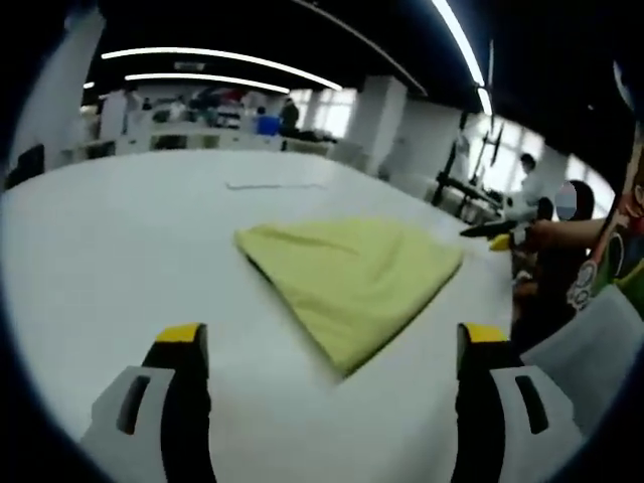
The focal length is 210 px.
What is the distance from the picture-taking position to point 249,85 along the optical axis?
4.823 metres

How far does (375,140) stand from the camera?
387.8cm

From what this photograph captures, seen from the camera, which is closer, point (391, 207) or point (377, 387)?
point (377, 387)

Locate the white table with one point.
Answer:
(121,262)

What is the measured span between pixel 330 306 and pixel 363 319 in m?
0.033

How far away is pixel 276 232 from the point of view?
0.909ft

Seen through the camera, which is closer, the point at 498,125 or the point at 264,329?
the point at 264,329

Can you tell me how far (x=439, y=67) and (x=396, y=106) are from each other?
1.377 metres

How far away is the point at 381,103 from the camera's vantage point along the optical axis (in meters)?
3.626

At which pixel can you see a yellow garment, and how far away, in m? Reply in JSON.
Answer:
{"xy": [347, 282], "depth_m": 0.231}

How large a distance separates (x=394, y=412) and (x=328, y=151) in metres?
2.915

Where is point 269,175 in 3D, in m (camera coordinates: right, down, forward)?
(-0.174, -0.173, 0.574)

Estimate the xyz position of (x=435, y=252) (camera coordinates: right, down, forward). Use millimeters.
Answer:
(194, 29, 362)

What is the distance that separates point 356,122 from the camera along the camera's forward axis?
411.4cm

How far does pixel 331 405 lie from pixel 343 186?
618 mm

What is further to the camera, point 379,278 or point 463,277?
point 463,277

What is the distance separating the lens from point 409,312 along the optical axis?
0.683 feet

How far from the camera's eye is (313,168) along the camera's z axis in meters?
0.833

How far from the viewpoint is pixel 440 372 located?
0.146 meters
